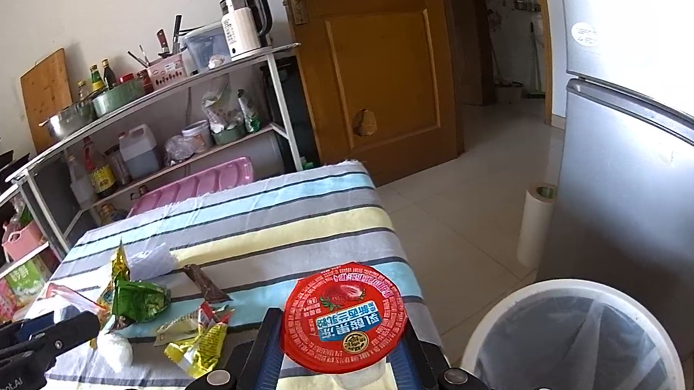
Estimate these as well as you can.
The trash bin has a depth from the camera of 0.267 m.
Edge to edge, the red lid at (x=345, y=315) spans 0.045 m.
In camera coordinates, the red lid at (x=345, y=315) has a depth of 0.108 m.
